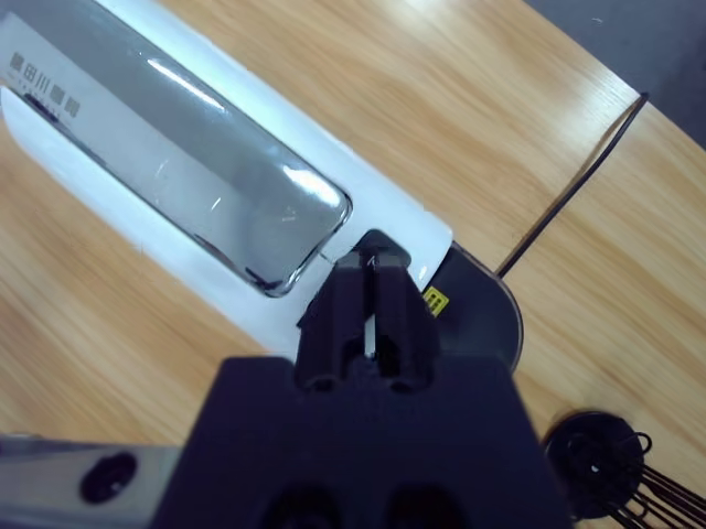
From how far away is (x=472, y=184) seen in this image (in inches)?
13.64

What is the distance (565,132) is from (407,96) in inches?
6.83

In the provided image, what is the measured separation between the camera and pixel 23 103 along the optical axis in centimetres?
12.7

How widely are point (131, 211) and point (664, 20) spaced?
1.83 meters

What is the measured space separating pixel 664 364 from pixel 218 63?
18.47 inches

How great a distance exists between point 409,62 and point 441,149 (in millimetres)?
101

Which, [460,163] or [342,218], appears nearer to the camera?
[342,218]

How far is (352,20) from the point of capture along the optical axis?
0.35 meters

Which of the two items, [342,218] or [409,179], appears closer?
[342,218]

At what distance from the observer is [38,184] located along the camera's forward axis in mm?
339

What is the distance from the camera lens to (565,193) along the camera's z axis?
1.137 feet

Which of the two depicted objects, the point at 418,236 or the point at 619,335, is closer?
the point at 418,236

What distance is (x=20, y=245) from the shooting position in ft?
1.10

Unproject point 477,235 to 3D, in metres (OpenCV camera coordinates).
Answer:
(0.121, -0.048, 0.344)

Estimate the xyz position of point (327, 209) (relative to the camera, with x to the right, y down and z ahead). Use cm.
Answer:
(-1.3, -2.6, 12.2)

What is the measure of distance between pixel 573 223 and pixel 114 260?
482 millimetres

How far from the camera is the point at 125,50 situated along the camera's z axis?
0.12 metres

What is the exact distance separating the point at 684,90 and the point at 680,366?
136.9cm

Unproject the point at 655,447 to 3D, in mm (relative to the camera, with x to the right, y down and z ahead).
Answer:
(313, 179, 339)

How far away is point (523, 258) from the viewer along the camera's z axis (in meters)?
0.34

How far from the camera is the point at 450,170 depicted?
34.7 cm
